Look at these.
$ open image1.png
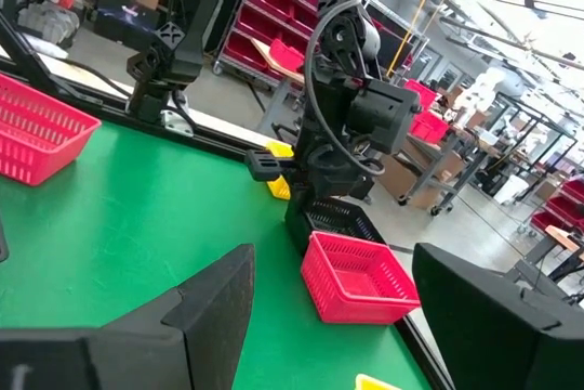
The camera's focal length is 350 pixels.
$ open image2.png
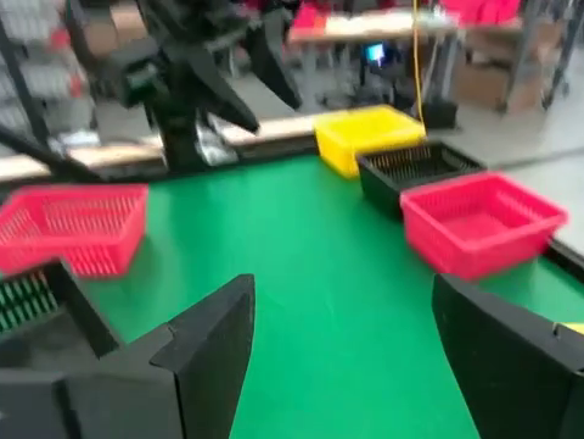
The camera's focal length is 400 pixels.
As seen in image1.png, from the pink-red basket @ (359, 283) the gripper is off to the left.
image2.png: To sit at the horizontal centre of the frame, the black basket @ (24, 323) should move right.
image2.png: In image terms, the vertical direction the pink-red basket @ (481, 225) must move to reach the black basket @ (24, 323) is down.
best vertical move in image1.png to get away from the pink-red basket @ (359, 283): up
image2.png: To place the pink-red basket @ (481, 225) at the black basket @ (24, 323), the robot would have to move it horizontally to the left in the image.
